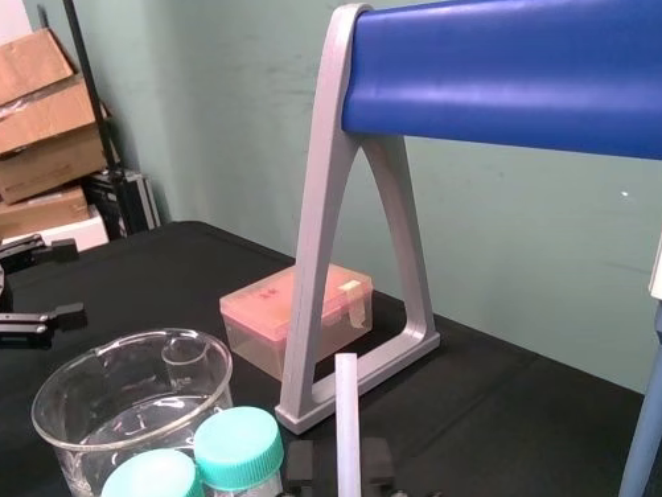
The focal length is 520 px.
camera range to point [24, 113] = 63 in
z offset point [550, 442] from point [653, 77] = 5 in
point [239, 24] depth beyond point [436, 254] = 9 in
